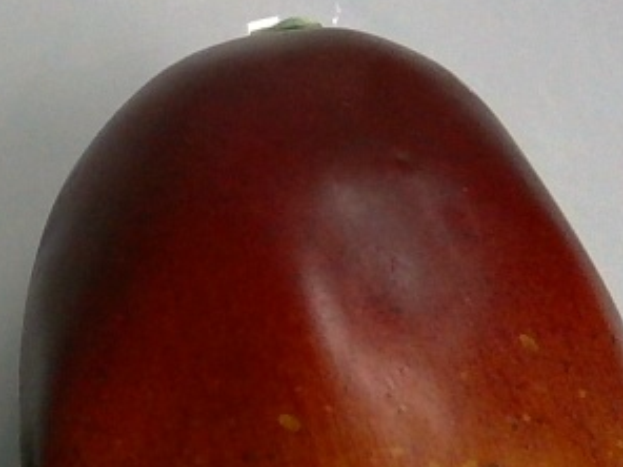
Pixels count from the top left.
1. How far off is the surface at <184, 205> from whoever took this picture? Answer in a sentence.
The camera sees the surface at <184, 205> at a depth of 7.4 centimetres.
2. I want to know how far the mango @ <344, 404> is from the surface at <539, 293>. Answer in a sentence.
The direct distance between the mango @ <344, 404> and the surface at <539, 293> works out to 2.1 centimetres.
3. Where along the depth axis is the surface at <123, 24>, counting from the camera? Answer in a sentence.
Seen from the camera, the surface at <123, 24> lies at a depth of 13.3 centimetres.
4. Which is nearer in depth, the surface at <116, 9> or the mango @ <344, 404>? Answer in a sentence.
When the surface at <116, 9> and the mango @ <344, 404> are compared by distance to the camera, the closer is the mango @ <344, 404>.
